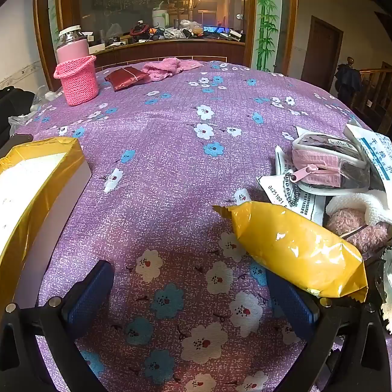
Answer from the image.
depth of point [206, 278]	102 millimetres.
the pink knitted basket at [78, 80] camera depth	261 millimetres.
point [289, 95]/the purple flowered cloth at [169, 168] closer to camera	The purple flowered cloth at [169, 168].
range to point [235, 218]	85 millimetres.
point [106, 270] distance from lens	89 millimetres.
more distant of point [101, 106] / point [58, 90]	Point [58, 90].
estimated depth of point [281, 271]	72 millimetres.
